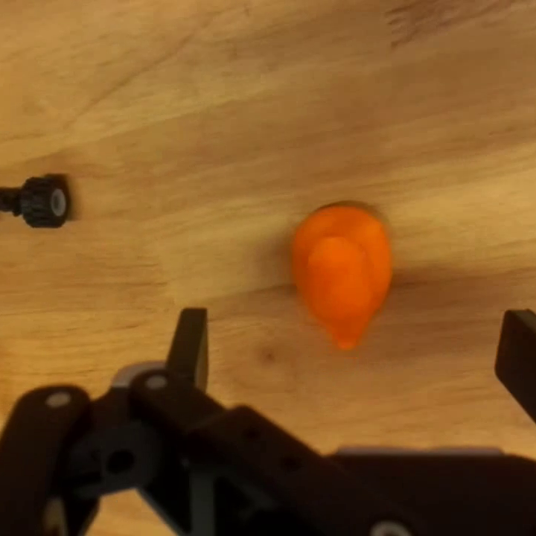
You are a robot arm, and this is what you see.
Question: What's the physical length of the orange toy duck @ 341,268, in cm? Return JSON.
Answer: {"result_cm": 5.8}

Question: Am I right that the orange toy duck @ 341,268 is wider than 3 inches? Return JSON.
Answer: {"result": false}

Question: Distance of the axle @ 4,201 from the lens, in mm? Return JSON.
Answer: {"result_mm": 221}

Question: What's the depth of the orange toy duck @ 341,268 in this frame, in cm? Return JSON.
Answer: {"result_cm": 19.6}

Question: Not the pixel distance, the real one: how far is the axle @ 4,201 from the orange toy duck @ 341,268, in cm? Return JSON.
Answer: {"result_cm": 13.8}

